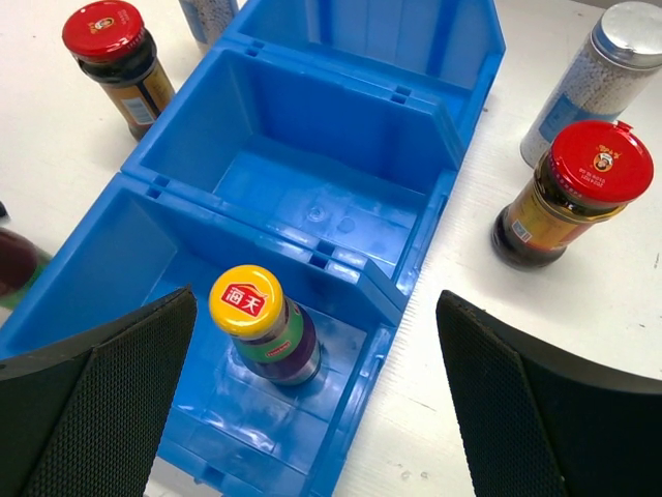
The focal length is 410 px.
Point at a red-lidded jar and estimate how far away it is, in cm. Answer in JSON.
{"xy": [596, 168], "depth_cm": 26.6}
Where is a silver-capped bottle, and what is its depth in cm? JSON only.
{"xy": [619, 57], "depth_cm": 29.3}
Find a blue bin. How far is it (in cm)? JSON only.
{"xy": [304, 155], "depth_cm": 43.5}
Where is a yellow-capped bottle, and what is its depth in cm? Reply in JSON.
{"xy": [272, 331], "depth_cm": 18.9}
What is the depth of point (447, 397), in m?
0.342
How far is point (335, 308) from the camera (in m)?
0.337
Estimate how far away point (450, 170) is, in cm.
36.2
